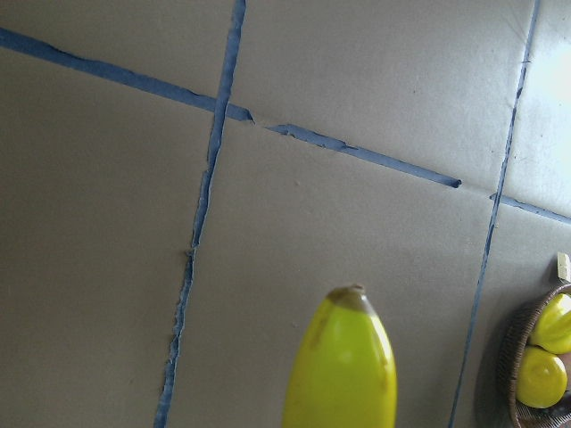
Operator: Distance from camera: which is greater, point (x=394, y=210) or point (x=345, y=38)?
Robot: point (x=394, y=210)
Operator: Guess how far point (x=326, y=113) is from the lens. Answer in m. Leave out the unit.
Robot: 0.361
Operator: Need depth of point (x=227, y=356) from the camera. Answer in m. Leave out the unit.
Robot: 0.336
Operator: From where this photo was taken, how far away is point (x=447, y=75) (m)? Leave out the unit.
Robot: 0.444
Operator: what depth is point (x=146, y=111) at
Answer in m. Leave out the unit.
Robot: 0.276
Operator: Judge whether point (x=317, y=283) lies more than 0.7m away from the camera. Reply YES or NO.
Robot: NO.
